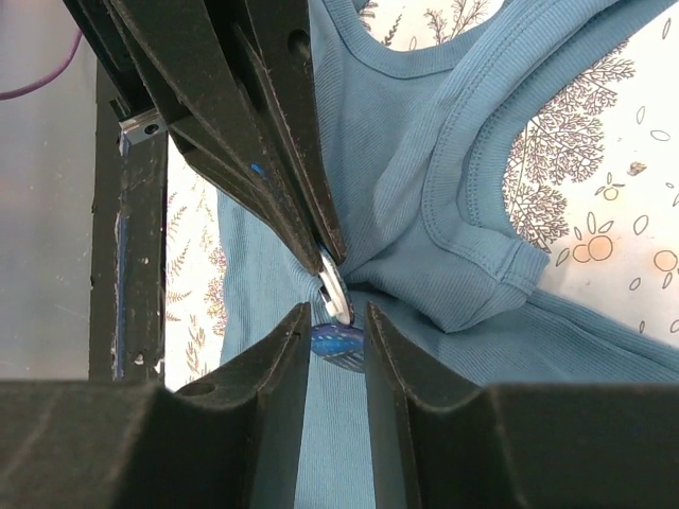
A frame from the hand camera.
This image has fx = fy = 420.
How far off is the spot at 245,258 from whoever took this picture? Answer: 303 millimeters from the camera.
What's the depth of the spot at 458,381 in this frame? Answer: I'd say 81 millimeters.
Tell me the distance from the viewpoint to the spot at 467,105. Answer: 196 millimeters, roughly.
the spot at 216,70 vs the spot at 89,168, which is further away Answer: The spot at 89,168, by depth.
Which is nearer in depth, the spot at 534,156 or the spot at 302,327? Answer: the spot at 302,327
